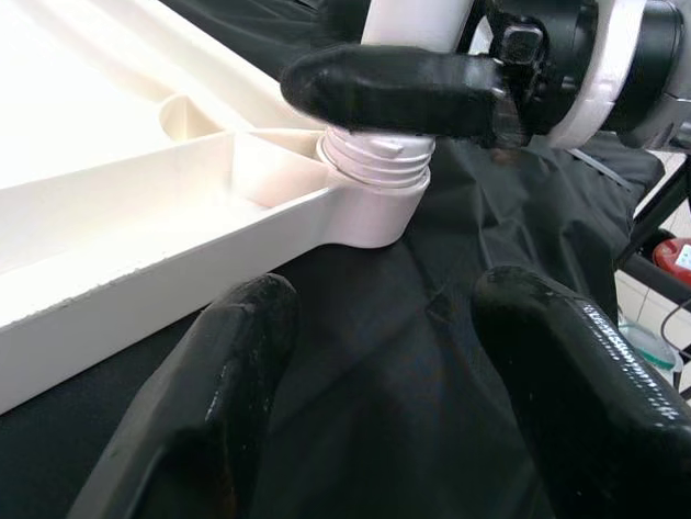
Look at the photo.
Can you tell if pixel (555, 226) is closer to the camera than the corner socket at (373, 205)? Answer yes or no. no
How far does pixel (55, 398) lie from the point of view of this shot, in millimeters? 121
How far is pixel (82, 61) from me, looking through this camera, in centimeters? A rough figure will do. 24
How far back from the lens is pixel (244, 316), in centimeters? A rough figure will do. 7
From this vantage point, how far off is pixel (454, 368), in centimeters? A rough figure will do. 17
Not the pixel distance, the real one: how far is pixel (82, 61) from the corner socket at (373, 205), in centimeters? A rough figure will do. 18
